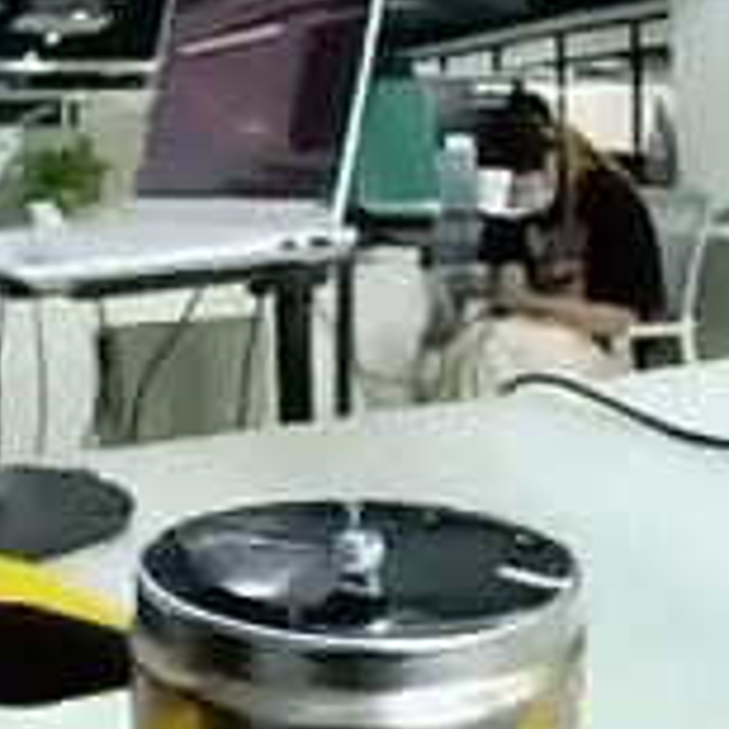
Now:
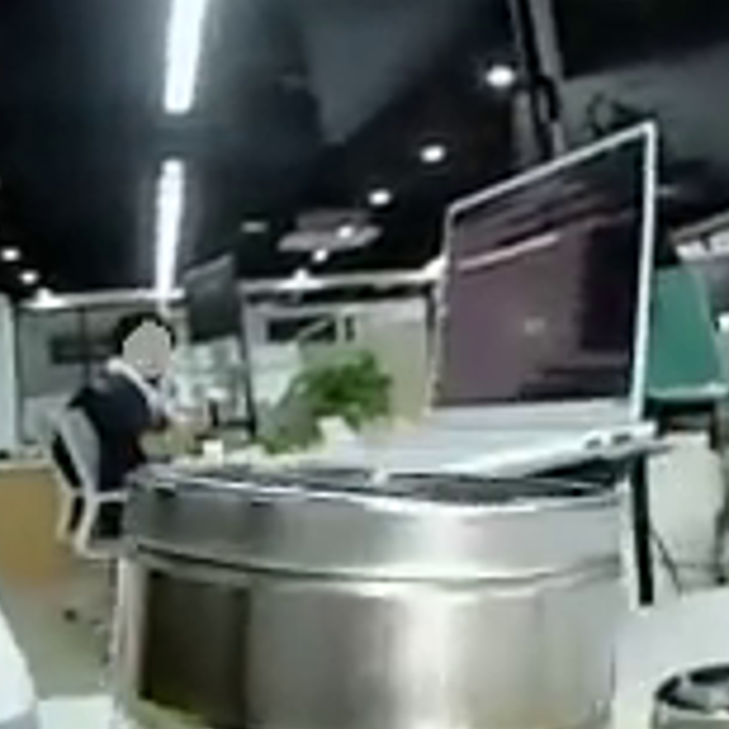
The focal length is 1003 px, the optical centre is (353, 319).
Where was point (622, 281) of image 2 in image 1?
[339, 80]
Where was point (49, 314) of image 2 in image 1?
out of view
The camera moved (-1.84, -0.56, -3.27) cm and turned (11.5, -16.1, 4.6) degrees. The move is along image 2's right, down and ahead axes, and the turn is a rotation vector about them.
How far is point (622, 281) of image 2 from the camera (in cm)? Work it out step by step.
Match in image 1: (339, 80)
Lens distortion: small
Corrected for the turn = (339, 80) rotated by (-11.5, 16.1, -4.6) degrees = (613, 273)
Parallax in x = 613 - 622 = -9 px, too small to triangulate
Depth: about 77.0 cm
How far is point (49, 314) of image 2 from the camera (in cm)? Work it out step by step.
Match in image 1: out of view, so can't triangulate
Depth: about 644.4 cm
